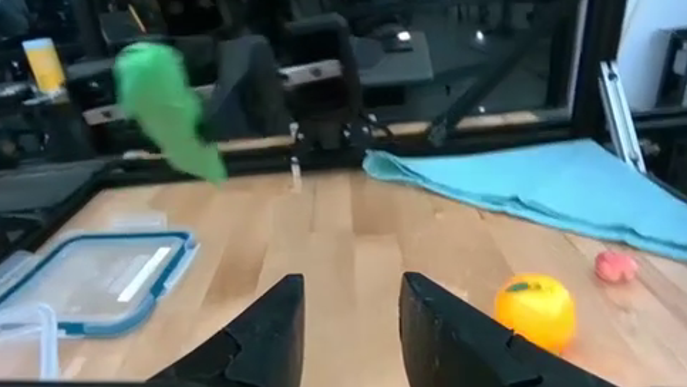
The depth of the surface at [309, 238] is 0.5 meters.
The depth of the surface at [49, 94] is 1.8 meters.
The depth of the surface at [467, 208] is 0.5 meters.
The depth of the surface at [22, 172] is 3.4 meters.
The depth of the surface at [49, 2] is 3.0 meters.
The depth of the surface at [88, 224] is 0.6 meters.
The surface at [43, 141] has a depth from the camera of 3.5 meters.
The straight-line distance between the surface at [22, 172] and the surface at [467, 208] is 3.9 meters.
